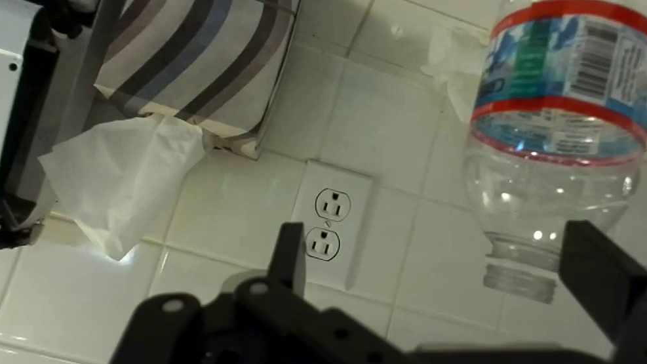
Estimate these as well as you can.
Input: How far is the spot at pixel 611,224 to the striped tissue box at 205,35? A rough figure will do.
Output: 29 cm
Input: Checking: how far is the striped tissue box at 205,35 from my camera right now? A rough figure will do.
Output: 35 cm
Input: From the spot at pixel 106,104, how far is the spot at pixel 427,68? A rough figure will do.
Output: 26 cm
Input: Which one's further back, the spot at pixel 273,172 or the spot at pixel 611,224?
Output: the spot at pixel 273,172
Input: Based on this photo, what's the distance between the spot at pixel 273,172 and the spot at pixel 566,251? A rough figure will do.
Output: 34 cm
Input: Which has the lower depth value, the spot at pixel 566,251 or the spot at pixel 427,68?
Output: the spot at pixel 566,251
